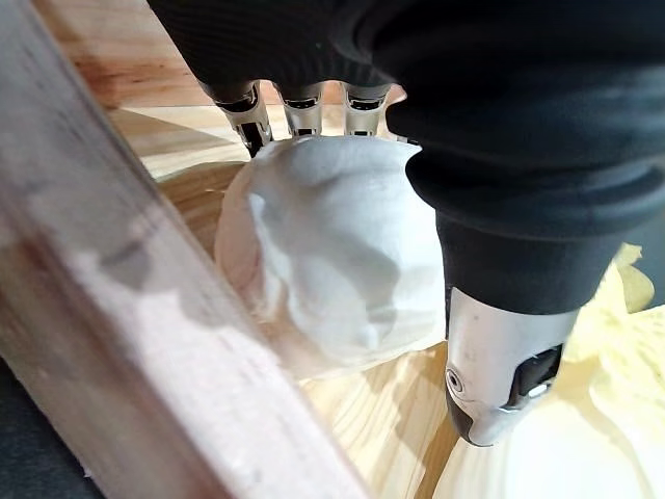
depth to pixel [215, 408]	7.2cm
camera-to-pixel [37, 115] distance	6.7cm
distance from pixel [147, 224] to pixel [49, 43]	4.8cm
viewer distance to pixel [77, 428]	8.0cm
